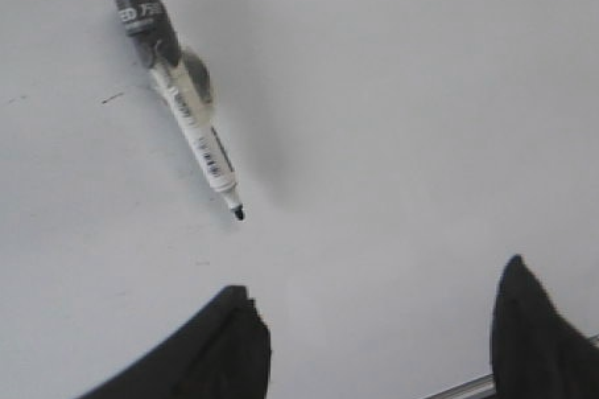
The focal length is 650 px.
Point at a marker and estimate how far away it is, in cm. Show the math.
Pixel: (177, 73)
Endpoints: (169, 107), (209, 84)
Size in the image = √((209 - 169)² + (107 - 84)²) = 46 px
Physical size ≈ 2.5 cm
Depth = focal length · physical size / size in the image = 650 · 2.5 / 46 = 35.3 cm
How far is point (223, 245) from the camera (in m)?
0.387
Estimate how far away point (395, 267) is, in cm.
42.5
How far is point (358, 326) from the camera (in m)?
0.432
